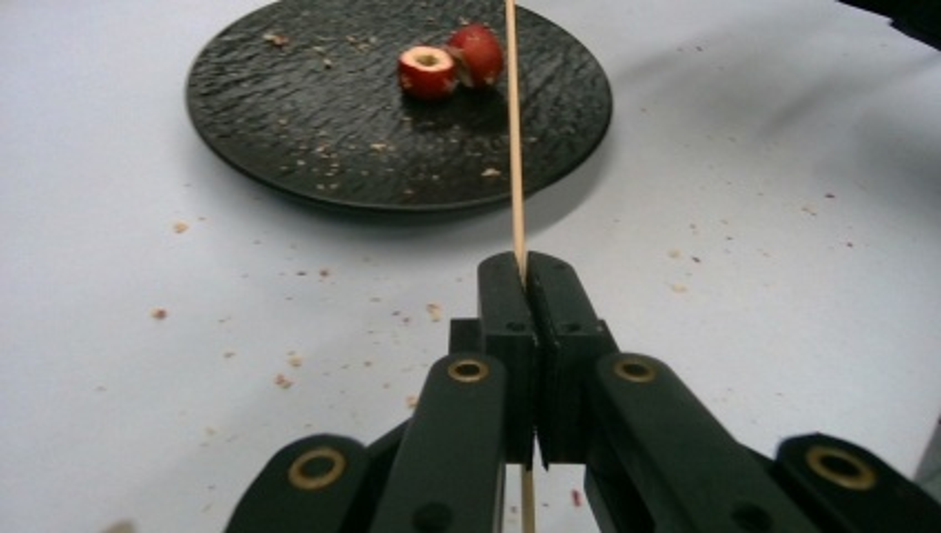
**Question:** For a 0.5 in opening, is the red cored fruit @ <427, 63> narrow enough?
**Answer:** No.

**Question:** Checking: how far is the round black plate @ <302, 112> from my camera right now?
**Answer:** It's about 23.3 cm away.

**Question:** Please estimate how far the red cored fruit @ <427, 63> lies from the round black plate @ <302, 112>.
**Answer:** That's roughly 6.9 cm.

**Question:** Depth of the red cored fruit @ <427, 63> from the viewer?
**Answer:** Depth: 25.1 cm.

